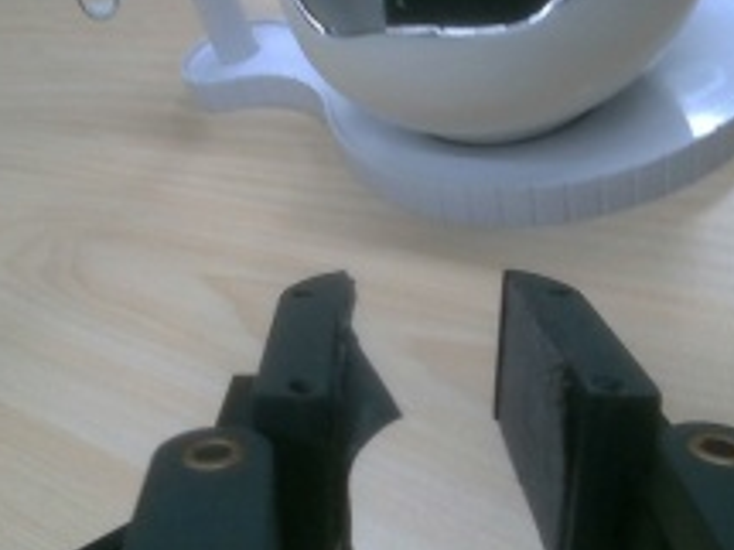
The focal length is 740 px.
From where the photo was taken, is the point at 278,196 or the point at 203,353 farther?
the point at 278,196

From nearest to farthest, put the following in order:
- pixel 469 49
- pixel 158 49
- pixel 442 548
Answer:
pixel 442 548, pixel 469 49, pixel 158 49

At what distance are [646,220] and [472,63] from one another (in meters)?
0.076

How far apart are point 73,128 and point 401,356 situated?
0.796 feet

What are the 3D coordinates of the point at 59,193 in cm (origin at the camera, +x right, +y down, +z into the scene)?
(-13.9, -3.7, 33.3)

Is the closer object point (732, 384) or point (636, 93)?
point (732, 384)

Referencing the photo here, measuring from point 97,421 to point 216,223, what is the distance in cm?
8.9

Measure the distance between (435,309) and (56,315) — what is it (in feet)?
0.472

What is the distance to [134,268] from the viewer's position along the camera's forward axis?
0.280 meters

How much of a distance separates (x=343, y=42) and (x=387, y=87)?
1.8 cm

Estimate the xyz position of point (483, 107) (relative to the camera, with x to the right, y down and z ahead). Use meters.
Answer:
(0.033, -0.048, 0.213)

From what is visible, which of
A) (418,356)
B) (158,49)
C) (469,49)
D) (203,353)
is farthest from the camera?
(158,49)

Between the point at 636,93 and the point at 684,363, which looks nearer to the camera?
the point at 684,363

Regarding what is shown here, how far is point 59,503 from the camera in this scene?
0.213 meters

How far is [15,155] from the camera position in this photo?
1.213ft

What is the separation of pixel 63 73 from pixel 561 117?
1.027 feet

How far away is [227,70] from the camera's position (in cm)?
34.3

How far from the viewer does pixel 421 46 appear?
0.198 m

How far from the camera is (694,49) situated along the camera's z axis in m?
0.259

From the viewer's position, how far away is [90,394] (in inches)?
9.44

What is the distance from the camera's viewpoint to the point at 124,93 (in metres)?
0.384

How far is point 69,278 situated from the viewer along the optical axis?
0.287m

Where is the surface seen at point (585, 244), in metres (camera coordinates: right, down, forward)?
(0.067, -0.009, 0.228)
